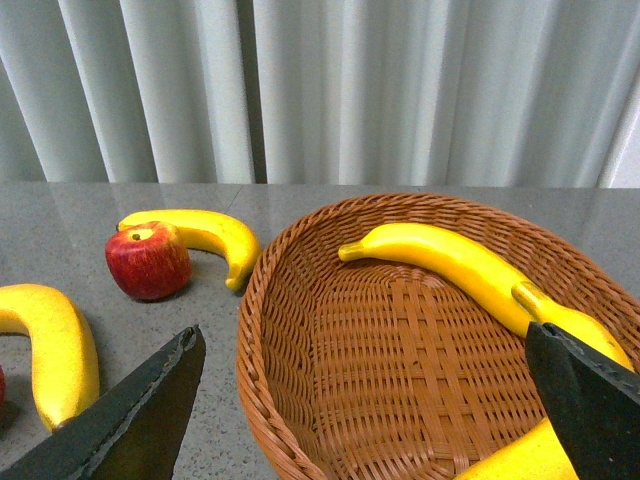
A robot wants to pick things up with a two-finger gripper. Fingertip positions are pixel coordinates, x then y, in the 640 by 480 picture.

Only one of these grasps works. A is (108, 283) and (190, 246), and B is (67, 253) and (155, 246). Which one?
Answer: A

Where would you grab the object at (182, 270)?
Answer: [[102, 277], [192, 250]]

